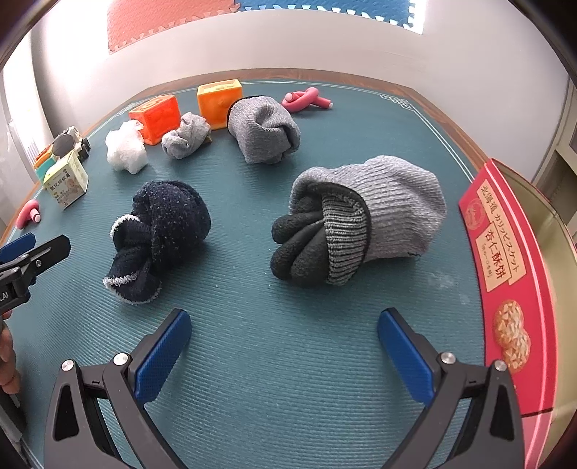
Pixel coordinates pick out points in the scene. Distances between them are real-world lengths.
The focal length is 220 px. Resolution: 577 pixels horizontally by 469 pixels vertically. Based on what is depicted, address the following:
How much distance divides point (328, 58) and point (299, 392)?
0.807m

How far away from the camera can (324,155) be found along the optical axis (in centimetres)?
21.3

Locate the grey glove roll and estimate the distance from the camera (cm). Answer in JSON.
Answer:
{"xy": [356, 220], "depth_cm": 9.7}

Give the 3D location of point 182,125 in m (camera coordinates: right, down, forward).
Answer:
(-0.107, -0.112, 0.189)

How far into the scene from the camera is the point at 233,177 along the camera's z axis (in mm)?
189

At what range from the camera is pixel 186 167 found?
0.203 m

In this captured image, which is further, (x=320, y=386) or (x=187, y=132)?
(x=187, y=132)

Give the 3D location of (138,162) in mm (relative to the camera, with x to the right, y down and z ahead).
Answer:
(-162, -81, 194)

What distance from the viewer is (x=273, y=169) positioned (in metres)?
0.196

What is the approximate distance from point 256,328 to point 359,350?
57 mm

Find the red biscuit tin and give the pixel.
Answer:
(505, 260)

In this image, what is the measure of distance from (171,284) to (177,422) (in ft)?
0.280

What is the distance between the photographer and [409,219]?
0.338 ft

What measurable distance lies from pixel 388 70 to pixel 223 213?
76.3cm

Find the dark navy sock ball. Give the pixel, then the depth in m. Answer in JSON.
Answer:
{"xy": [161, 238], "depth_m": 0.105}

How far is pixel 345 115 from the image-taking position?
290mm

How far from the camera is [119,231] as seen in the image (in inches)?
4.05

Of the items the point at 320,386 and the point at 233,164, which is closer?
the point at 320,386

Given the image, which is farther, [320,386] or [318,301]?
[318,301]

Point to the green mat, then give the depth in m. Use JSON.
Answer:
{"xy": [288, 362], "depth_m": 0.100}

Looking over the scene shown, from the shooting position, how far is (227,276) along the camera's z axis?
0.130m
